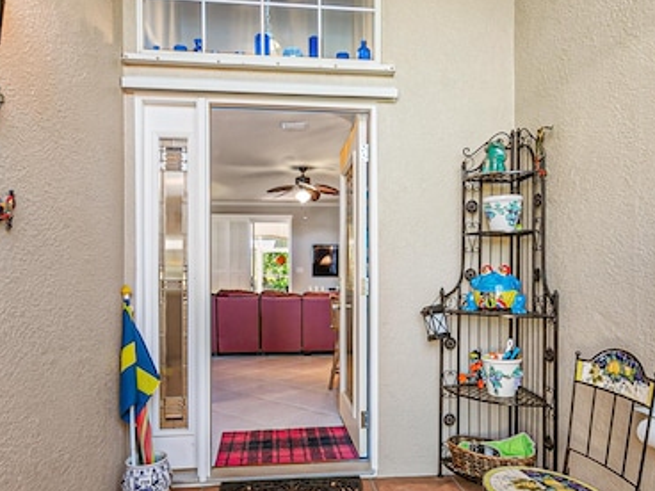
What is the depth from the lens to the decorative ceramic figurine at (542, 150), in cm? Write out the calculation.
Edges: (546, 125), (539, 176)
Physical span parallel to the image plane ≈ 26.3 cm
Span in pixels = √((546 - 539)² + (176 - 125)²) = 51 px
Focal length ≈ 450 px
Depth = focal length · physical span / span in pixels = 450 · 26.3 / 51 = 232.1 cm
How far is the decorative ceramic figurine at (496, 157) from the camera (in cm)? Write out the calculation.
Edges: (496, 137), (494, 172)
Physical span parallel to the image plane ≈ 19.2 cm
Span in pixels = √((496 - 494)² + (172 - 137)²) = 35 px
Depth = focal length · physical span / span in pixels = 450 · 19.2 / 35 = 246.9 cm
